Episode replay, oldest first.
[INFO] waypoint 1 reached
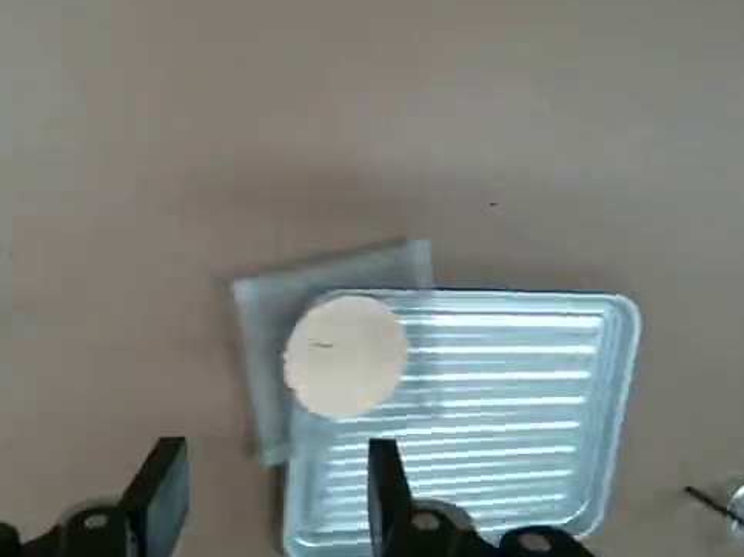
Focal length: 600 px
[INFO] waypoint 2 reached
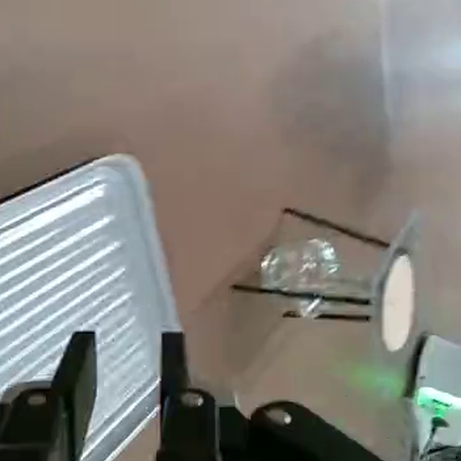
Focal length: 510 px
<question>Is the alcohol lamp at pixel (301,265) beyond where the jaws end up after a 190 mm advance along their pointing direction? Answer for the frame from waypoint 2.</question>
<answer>Yes</answer>
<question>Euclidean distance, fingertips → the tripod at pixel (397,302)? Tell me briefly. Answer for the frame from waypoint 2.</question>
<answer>It's 405 mm.</answer>
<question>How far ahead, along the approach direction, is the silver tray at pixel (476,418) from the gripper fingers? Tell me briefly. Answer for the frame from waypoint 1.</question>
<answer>Approx. 267 mm.</answer>
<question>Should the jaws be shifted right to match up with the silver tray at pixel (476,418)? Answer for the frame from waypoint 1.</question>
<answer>Yes</answer>
